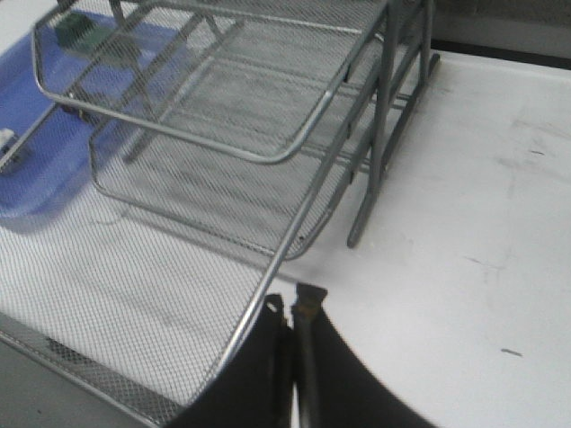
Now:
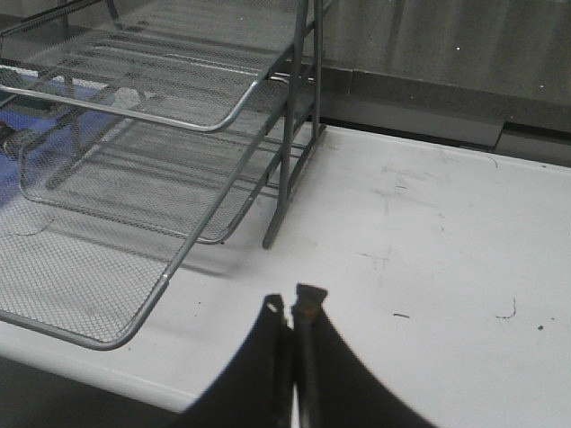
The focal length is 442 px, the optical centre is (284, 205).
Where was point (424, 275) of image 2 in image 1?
[552, 296]
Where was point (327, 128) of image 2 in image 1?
[442, 57]
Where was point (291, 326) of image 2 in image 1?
on the gripper
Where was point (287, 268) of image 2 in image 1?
[374, 276]
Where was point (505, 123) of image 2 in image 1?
out of view
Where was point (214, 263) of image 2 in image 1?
[292, 266]
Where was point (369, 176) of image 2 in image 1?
[492, 135]
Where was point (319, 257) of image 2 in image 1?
[415, 262]
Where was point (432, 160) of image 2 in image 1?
out of view
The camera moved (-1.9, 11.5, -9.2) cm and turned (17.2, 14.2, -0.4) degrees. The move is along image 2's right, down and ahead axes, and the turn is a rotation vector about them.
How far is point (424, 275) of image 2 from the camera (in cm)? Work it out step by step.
Same point in image 1: (552, 296)
Lens distortion: small
Corrected for the turn = (552, 296) rotated by (-17.2, -14.2, 0.4) degrees = (438, 430)
Parallax in y = 430 - 275 = 155 px
Pixels from centre = 430 - 205 = 225 px
Depth = (focal length * move down - pixels from centre * move ahead) / parallax = (442 * 11.5 - 225 * (-9.2)) / 155 = (5083 - (-2070)) / 155 = 7153 / 155 = 46.1 cm
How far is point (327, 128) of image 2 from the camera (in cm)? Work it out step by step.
Same point in image 1: (442, 57)
Lens distortion: small
Corrected for the turn = (442, 57) rotated by (-17.2, -14.2, 0.4) degrees = (321, 200)
Parallax in y = 200 - 128 = 72 px
Pixels from centre = 200 - 205 = -5 px
Depth = (focal length * move down - pixels from centre * move ahead) / parallax = (442 * 11.5 - (-5) * (-9.2)) / 72 = (5083 - 46) / 72 = 5037 / 72 = 70.0 cm
